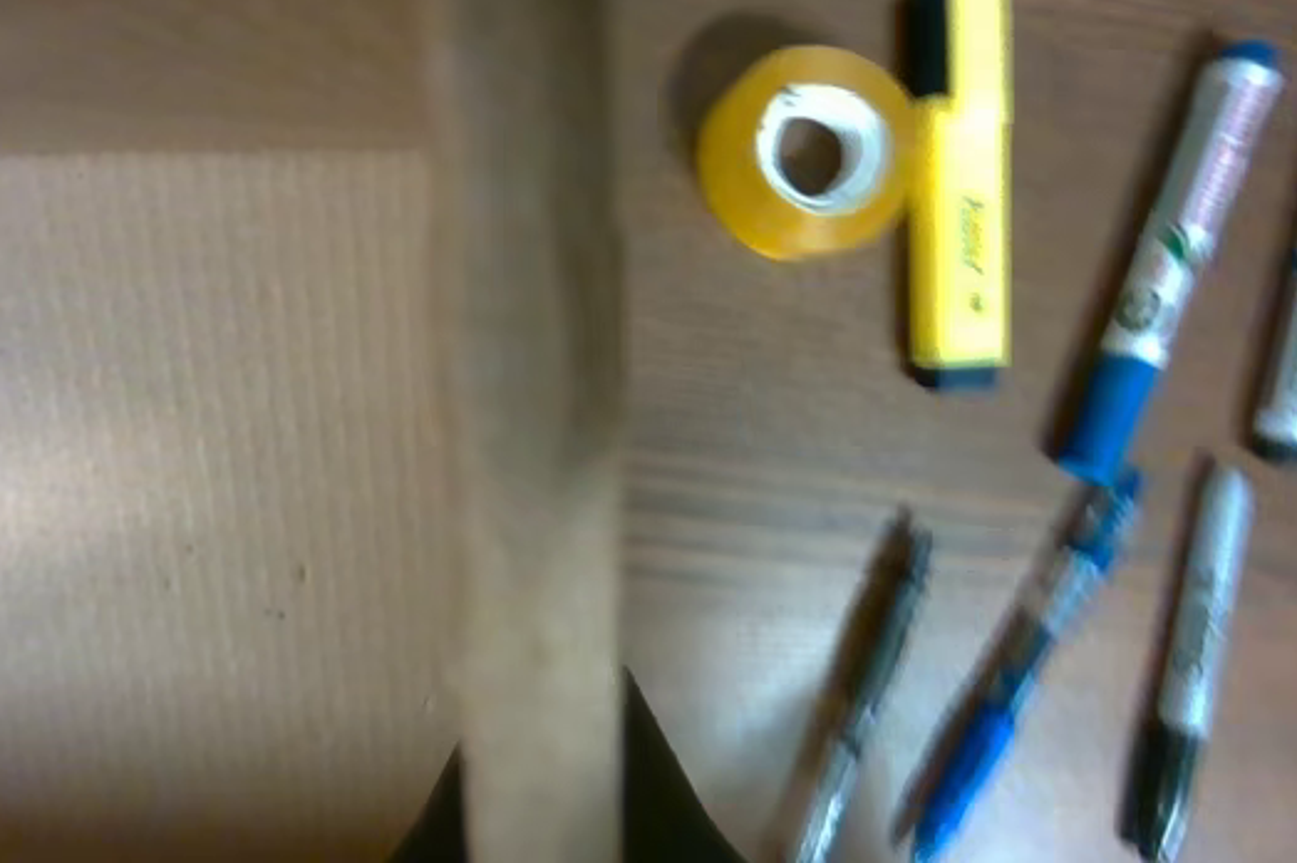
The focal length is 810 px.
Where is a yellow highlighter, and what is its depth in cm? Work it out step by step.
Position in the image: (960, 85)
Endpoints: (912, 180), (1006, 179)
Size in the image = √((1006 − 912)² + (180 − 179)²) = 94 px
Real size ≈ 2.6 cm
Distance = focal length × real size ÷ size in the image = 810 × 2.6 ÷ 94 = 22.4 cm
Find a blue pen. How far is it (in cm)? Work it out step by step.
Position in the image: (1241, 80)
Endpoints: (1081, 476), (1256, 44)
Size in the image = √((1256 − 1081)² + (476 − 44)²) = 466 px
Real size ≈ 14.0 cm
Distance = focal length × real size ÷ size in the image = 810 × 14.0 ÷ 466 = 24.3 cm
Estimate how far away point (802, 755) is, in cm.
25.1
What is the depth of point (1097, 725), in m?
0.270
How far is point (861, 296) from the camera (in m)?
0.239
